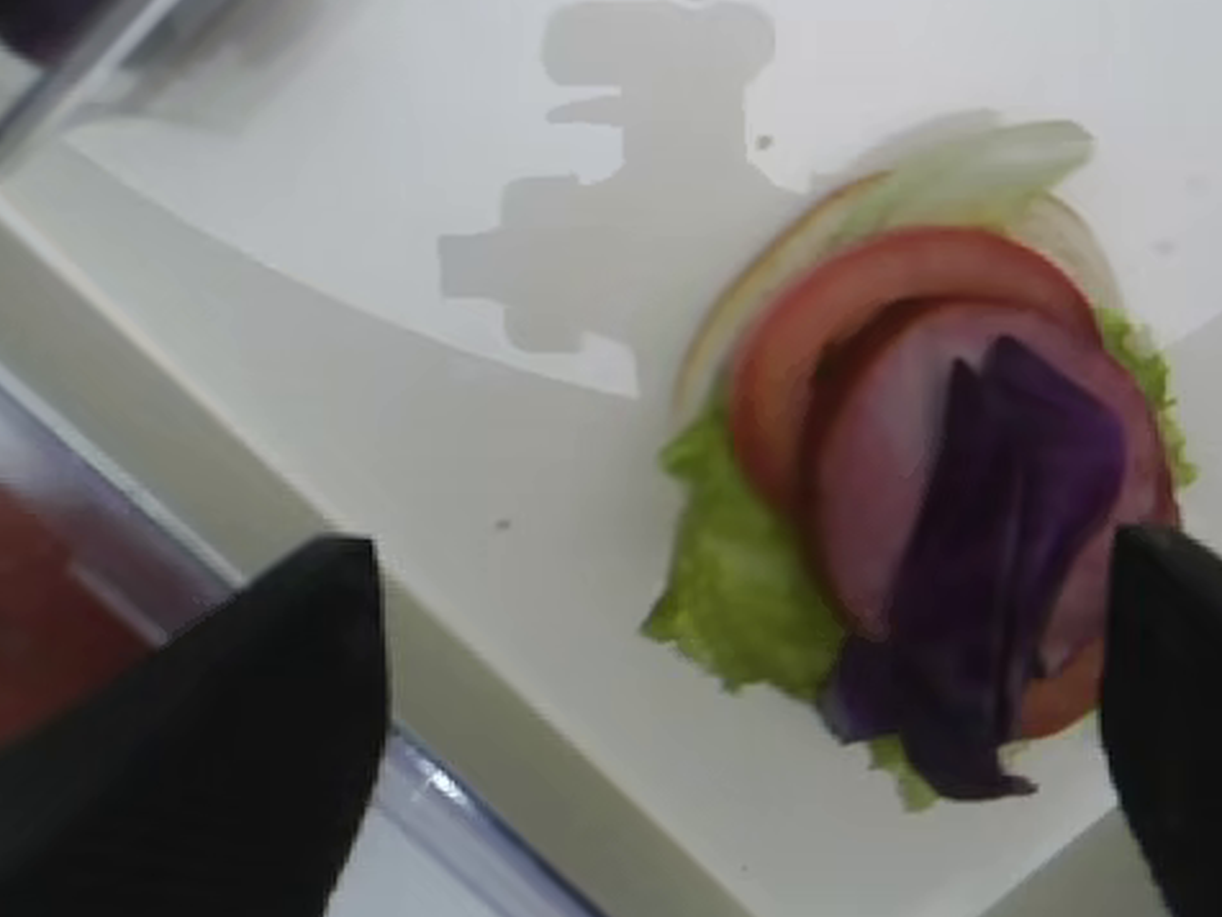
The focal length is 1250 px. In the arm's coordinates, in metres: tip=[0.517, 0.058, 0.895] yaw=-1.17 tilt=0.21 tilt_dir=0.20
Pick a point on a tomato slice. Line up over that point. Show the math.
Tomato slice: at (799, 353)
Going straight down, the gripper lands at: (718, 420)
Offset right in the picture ≈ 0.012 m
Offset up in the picture ≈ 0.011 m
Picture right, in the arm's axes = (cos(yaw), sin(yaw)) = (cos(-1.17), sin(-1.17)) = (0.390, -0.921)
Picture up, in the arm's axes = (-sin(yaw), cos(yaw)) = (0.921, 0.390)
Move = offset right × picture right + offset up × picture up = 0.012 × (0.390, -0.921) + 0.011 × (0.921, 0.390) = (0.015, -0.007) m
Goal = tip + move = (0.517, 0.058) + (0.015, -0.007) = (0.532, 0.051) m
Length of the move = √(0.015² + (-0.007)²) = 0.017 m
Lined up to begin with (within 0.02 m)? 0.017 < 0.02, so yes
